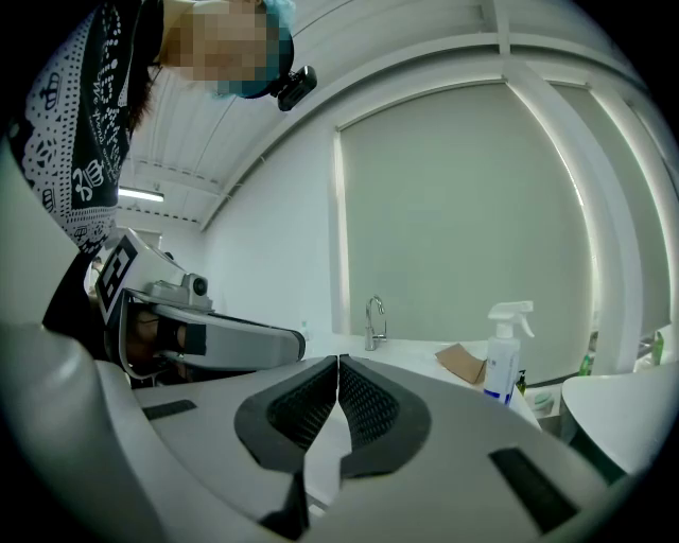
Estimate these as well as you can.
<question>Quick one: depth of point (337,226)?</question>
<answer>1.074 m</answer>
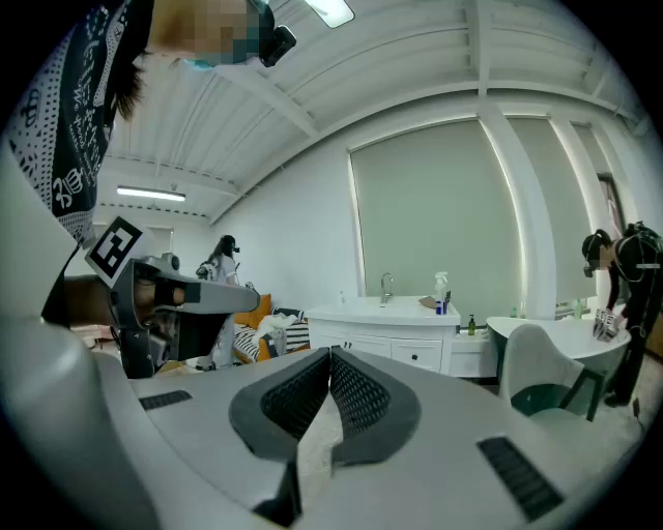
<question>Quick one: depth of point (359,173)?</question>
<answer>1.632 m</answer>
